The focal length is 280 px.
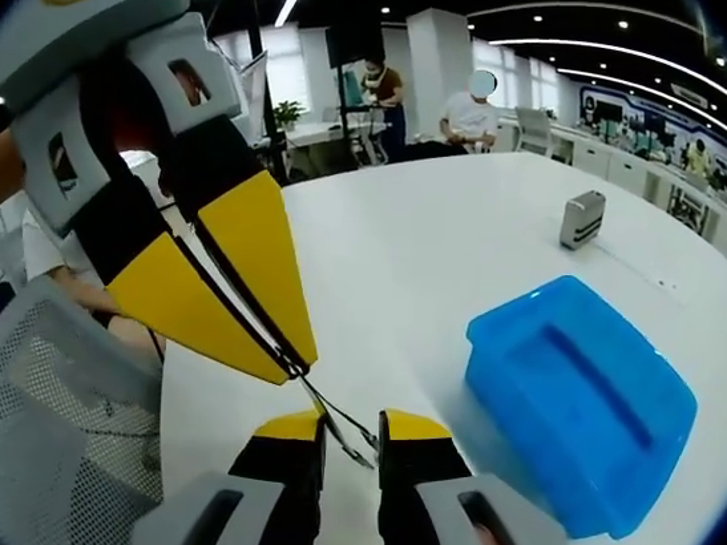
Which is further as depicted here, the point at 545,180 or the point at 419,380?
the point at 545,180

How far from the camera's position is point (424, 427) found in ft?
0.27

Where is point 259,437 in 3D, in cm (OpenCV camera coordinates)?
(-3.2, 5.2, 7.2)

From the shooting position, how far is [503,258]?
12.10 inches

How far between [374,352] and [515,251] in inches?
9.00

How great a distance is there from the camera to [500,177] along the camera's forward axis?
1.933 ft

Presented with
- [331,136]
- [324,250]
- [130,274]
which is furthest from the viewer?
[331,136]

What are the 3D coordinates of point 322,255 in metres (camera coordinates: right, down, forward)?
(-0.051, -0.020, 0.344)

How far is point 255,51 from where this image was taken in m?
0.58

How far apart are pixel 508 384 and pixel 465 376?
0.05 meters

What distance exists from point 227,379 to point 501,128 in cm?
327.5

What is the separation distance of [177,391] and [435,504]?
0.743 ft

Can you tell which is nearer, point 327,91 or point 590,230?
point 590,230

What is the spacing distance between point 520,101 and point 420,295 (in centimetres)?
597.4

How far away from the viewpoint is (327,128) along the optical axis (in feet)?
6.99

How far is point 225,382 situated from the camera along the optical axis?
0.19 m

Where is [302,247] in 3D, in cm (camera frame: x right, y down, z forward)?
(-8.1, -3.3, 36.6)

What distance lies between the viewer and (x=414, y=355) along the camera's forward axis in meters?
0.21

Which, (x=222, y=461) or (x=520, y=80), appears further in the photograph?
(x=520, y=80)

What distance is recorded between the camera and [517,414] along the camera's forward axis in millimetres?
125

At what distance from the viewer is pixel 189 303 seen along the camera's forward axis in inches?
2.02

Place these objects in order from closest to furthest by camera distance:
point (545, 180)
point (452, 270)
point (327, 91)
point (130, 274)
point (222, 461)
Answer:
point (130, 274), point (222, 461), point (452, 270), point (545, 180), point (327, 91)

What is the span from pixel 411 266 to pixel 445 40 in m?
3.77
